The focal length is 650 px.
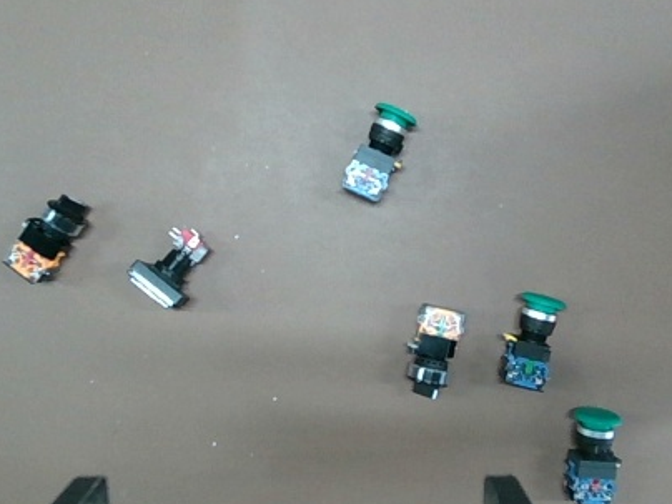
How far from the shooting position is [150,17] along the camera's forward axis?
0.56 meters

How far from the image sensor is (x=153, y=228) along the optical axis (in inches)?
22.20

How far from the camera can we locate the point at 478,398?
1.828 feet

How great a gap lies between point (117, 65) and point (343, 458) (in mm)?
396

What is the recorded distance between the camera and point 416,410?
1.833ft

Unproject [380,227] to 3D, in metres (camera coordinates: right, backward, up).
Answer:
(0.038, -0.559, 0.021)

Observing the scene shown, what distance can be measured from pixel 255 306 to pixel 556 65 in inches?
13.12

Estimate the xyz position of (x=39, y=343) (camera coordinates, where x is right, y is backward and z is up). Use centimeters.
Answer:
(-26.3, -56.8, -8.1)

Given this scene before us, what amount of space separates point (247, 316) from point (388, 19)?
0.28 m

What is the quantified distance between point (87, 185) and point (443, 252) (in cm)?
31.6

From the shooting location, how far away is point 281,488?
562 millimetres

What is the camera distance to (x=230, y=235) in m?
0.56

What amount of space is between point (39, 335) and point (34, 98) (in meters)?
0.21

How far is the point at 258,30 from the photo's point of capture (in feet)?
1.84

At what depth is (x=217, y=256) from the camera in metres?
0.56

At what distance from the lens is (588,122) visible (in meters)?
0.55

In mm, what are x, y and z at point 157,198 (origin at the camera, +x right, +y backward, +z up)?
(-156, -564, 46)

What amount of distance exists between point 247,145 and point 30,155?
0.19 m

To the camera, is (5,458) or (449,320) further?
(5,458)
